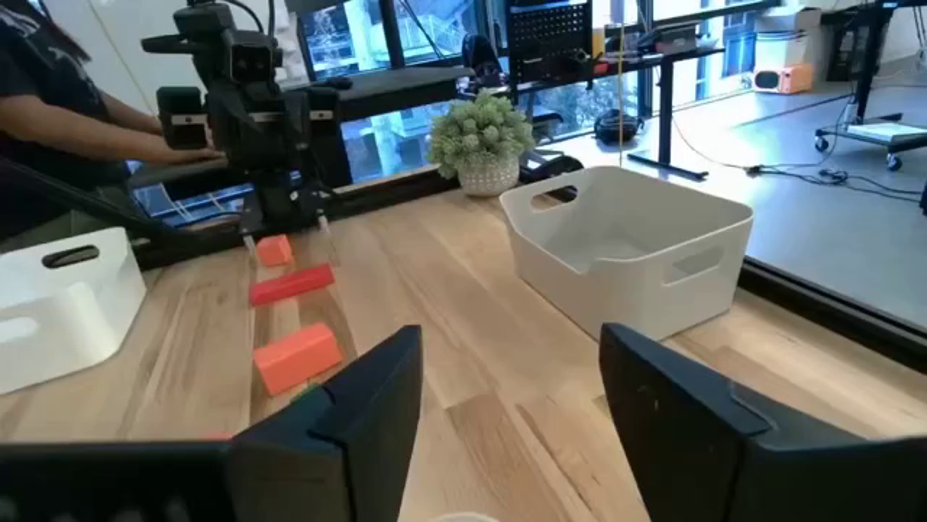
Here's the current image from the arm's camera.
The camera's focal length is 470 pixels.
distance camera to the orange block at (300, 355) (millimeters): 371
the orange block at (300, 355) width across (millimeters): 37
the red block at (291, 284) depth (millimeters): 518
